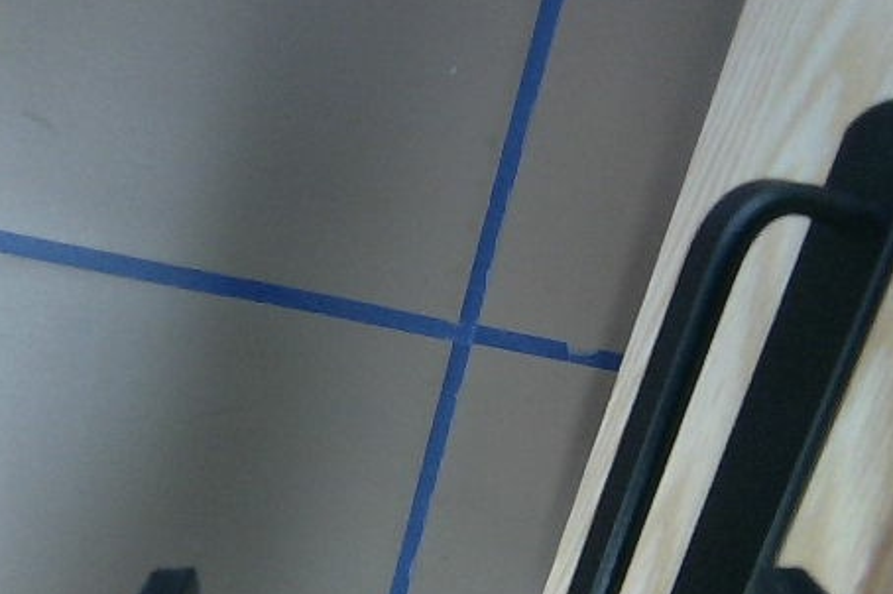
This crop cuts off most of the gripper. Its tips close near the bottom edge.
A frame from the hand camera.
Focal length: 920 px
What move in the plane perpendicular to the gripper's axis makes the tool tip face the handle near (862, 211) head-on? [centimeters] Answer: Shift 9.7cm right and 6.1cm up.
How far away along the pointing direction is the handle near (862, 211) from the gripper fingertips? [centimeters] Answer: That'd be 8.2cm.
